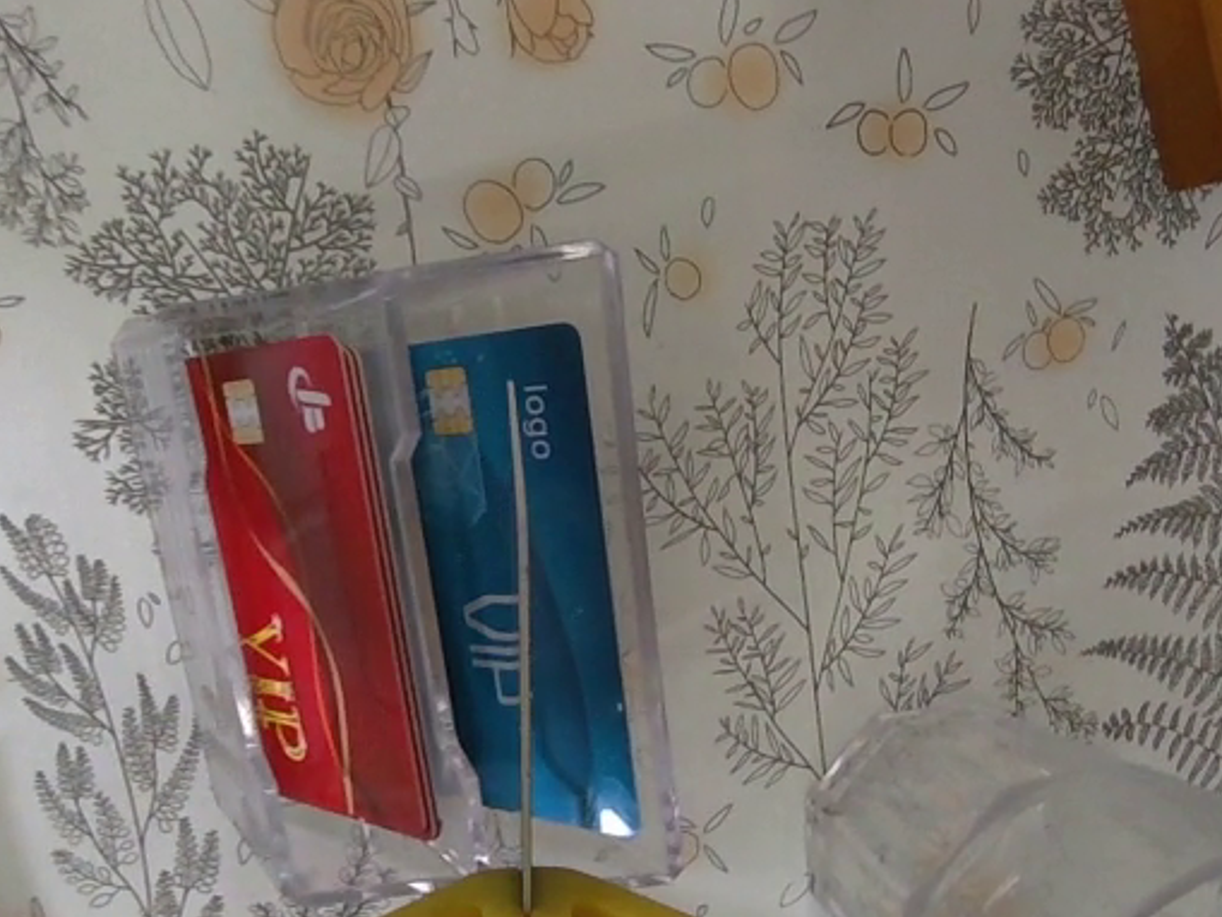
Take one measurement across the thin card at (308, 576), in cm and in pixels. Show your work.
Physical size ≈ 8.5 cm
Edges: (268, 346), (350, 815)
Size in the image = sqrt((350 - 268)^2 + (815 - 346)^2) = 476 px
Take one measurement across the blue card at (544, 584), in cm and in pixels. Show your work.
Physical size ≈ 2.9 cm
Edges: (435, 598), (609, 577)
Size in the image = sqrt((609 - 435)^2 + (598 - 577)^2) = 175 px
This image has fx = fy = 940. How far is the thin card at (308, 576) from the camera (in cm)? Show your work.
Depth = focal length * physical size / size in the image = 940 * 8.5 / 476 = 16.8 cm
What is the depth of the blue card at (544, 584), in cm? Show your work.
Depth = focal length * physical size / size in the image = 940 * 2.9 / 175 = 15.6 cm
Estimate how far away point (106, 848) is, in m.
0.202
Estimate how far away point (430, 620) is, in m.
0.152
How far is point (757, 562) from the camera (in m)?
0.214
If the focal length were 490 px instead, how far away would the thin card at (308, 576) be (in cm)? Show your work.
Depth = focal length * physical size / size in the image = 490 * 8.5 / 476 = 8.8 cm
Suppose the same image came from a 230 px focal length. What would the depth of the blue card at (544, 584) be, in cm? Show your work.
Depth = focal length * physical size / size in the image = 230 * 2.9 / 175 = 3.8 cm
